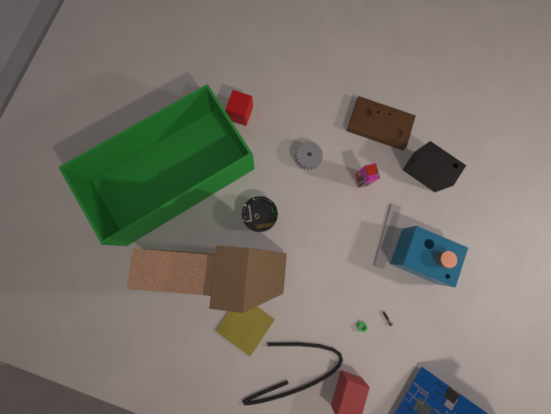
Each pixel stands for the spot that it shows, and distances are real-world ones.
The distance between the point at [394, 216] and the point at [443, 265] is 10.4 centimetres.
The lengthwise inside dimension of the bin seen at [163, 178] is 22.5 centimetres.
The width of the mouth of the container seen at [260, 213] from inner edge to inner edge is 5.3 centimetres.
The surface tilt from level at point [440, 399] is 56 degrees.
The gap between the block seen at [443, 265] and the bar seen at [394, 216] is 0.8 centimetres.
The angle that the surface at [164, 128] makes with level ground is 90 degrees.
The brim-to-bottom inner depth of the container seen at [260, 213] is 1.8 centimetres.
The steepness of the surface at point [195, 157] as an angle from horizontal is 0 degrees.
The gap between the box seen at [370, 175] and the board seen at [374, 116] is 5.8 centimetres.
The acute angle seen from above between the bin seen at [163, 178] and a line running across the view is 32 degrees.
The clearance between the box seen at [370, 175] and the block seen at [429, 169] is 6.2 centimetres.
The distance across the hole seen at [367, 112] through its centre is 1.4 centimetres.
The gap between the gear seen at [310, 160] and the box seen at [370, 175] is 6.0 centimetres.
